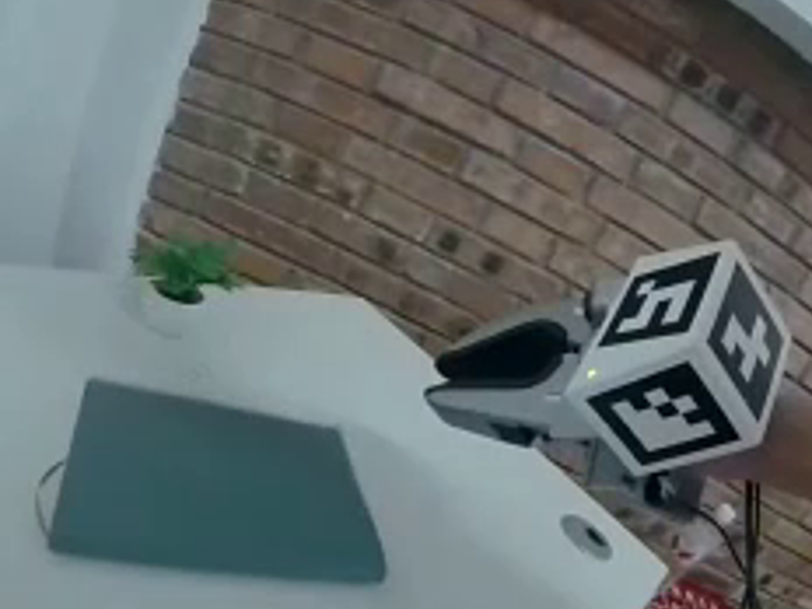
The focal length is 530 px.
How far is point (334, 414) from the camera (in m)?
0.530
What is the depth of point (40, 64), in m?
0.607
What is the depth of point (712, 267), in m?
0.195
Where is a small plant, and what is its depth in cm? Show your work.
Location: (180, 271)
Edge pixels: (141, 273), (229, 273)
Size in pixels = 229 - 141 = 88 px
Physical size ≈ 8.4 cm
Distance from the camera = focal length * physical size / size in pixels = 530 * 8.4 / 88 = 50.6 cm
